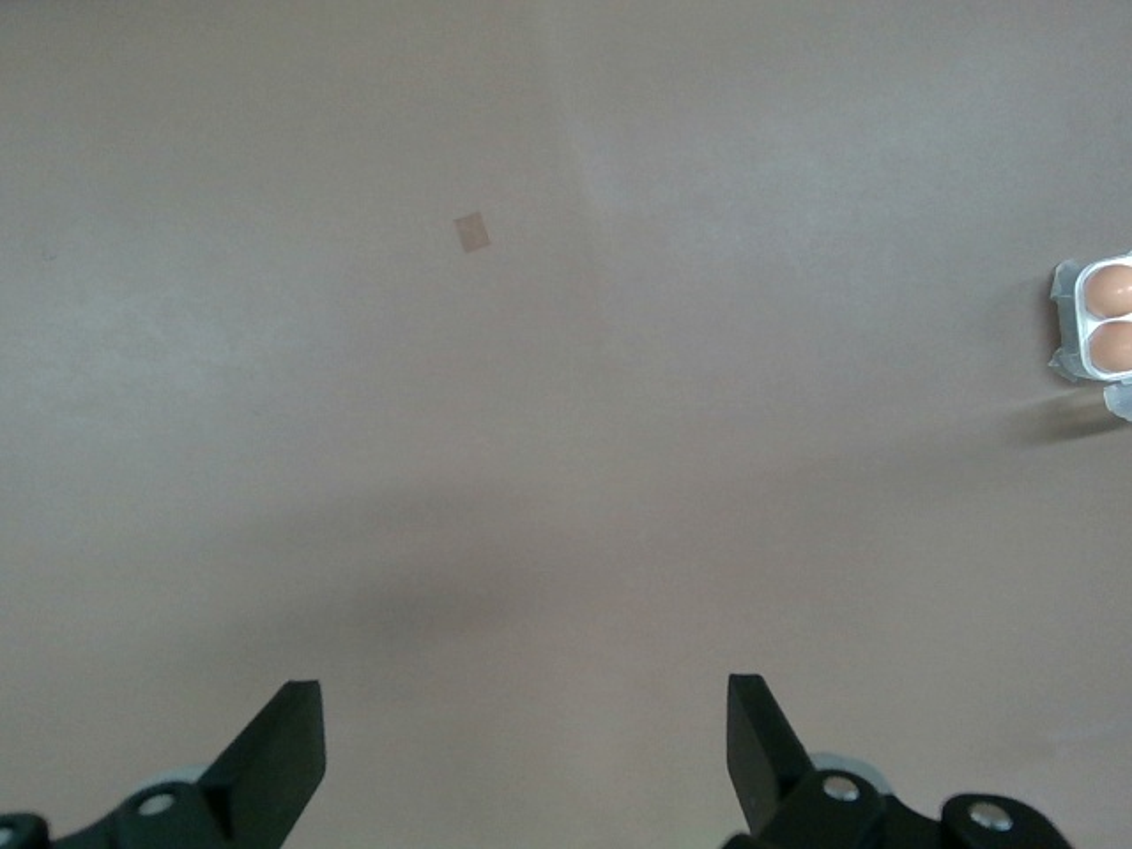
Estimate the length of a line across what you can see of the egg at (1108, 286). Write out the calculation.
Actual size ~ 4.0 cm
Endpoints: (1108, 266), (1108, 315)
Size in the image = 315 - 266 = 49 px
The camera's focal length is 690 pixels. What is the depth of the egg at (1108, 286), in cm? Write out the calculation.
Distance from the camera = focal length * actual size / size in the image = 690 * 4.0 / 49 = 56.3 cm
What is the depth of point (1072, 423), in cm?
59.6
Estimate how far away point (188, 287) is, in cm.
59.6
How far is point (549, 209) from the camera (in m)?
0.580
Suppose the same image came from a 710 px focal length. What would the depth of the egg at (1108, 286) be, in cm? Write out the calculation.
Distance from the camera = focal length * actual size / size in the image = 710 * 4.0 / 49 = 58.0 cm
